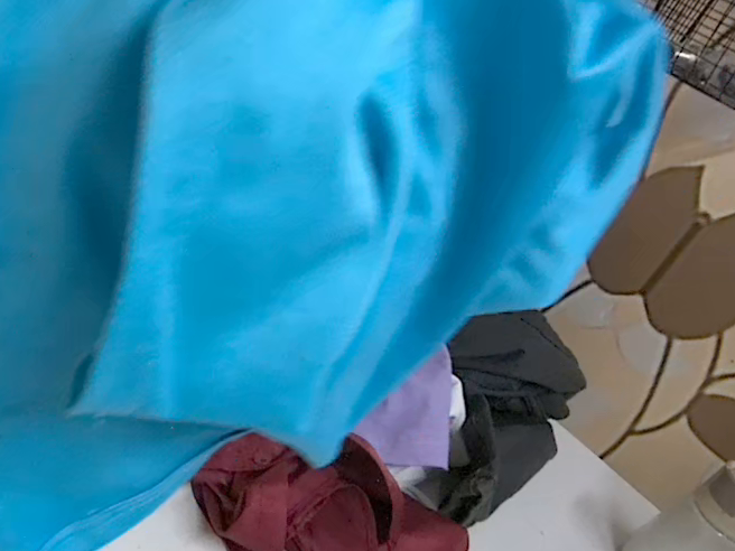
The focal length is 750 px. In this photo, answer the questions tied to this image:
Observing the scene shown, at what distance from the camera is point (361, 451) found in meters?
0.49

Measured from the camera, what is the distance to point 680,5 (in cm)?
68.5

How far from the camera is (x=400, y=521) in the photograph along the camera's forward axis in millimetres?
495

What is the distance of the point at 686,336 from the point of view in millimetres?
801

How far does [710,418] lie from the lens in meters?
0.80

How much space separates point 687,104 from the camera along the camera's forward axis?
0.77 metres

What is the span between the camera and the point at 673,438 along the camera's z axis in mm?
820
